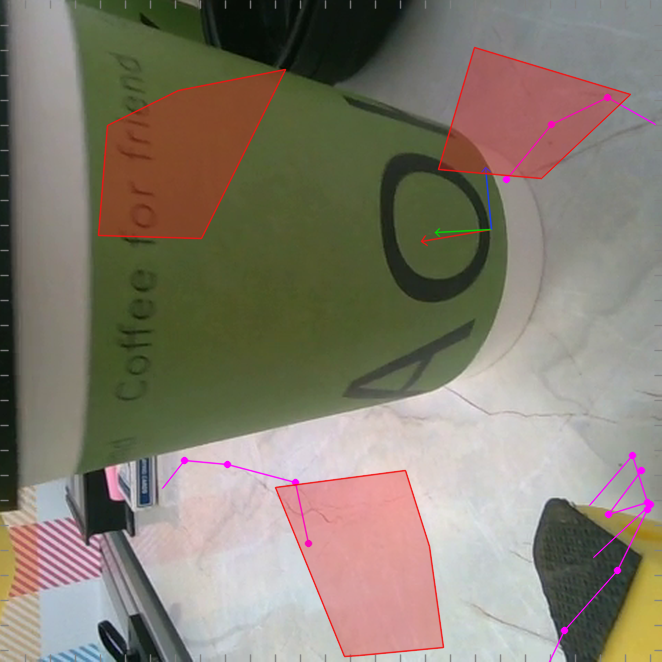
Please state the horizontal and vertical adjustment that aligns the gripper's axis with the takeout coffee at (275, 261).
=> 0 centimetres left / 5 centimetres up
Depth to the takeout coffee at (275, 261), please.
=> 8 centimetres
